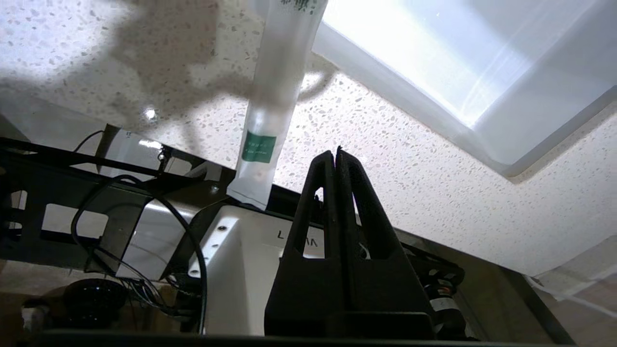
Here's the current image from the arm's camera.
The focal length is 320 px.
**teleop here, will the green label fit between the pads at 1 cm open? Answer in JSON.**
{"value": false}

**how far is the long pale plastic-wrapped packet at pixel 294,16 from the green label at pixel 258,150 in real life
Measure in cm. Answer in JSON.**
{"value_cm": 10.9}

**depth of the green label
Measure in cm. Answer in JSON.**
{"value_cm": 26.7}

